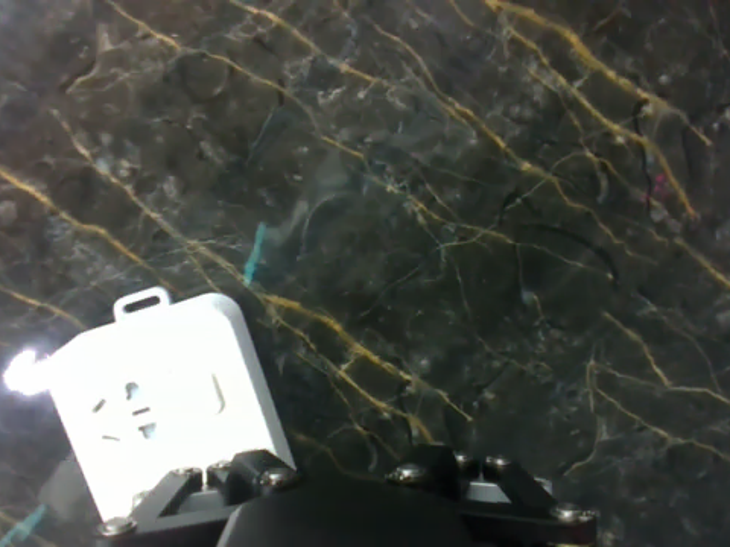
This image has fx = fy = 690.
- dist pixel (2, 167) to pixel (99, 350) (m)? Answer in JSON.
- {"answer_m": 0.086}
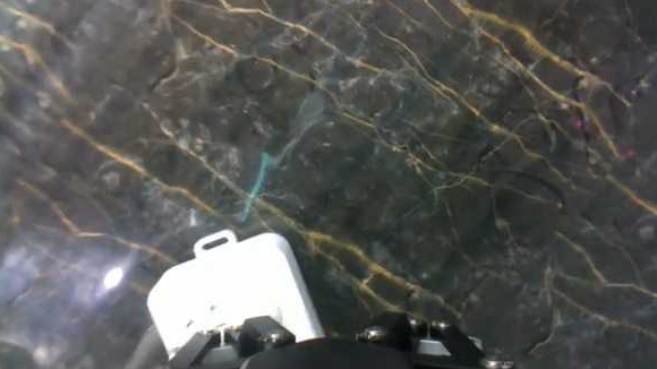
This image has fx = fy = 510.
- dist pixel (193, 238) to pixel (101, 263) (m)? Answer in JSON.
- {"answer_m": 0.053}
